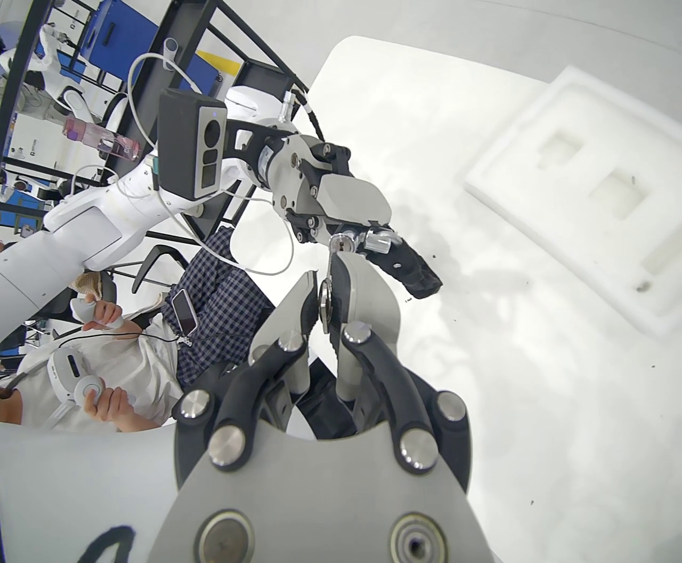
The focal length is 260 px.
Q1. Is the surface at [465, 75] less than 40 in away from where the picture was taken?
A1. yes

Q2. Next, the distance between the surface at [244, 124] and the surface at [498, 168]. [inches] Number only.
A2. 13.5

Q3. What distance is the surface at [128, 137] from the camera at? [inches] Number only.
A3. 36.4

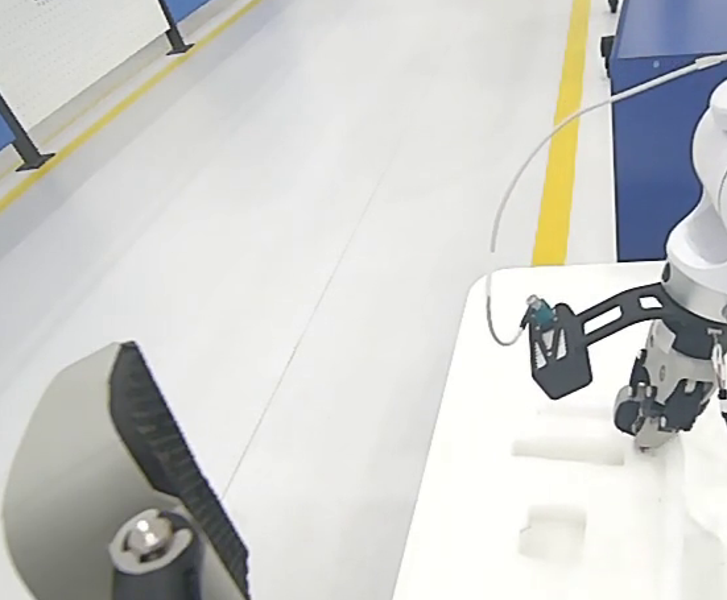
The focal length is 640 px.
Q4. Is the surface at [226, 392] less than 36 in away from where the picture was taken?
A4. no

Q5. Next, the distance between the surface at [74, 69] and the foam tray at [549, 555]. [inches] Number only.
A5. 151.9

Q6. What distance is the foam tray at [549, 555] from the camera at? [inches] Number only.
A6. 17.8

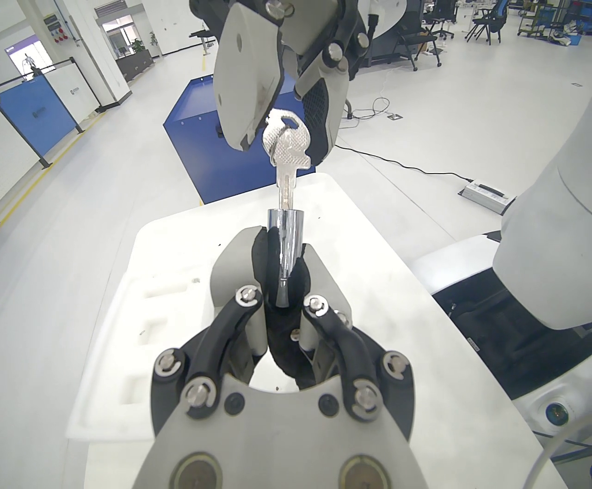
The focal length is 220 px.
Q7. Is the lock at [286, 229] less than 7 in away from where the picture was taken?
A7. yes

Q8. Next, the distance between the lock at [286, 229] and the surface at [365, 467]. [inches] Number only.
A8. 3.5

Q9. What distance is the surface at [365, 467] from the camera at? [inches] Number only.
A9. 1.8

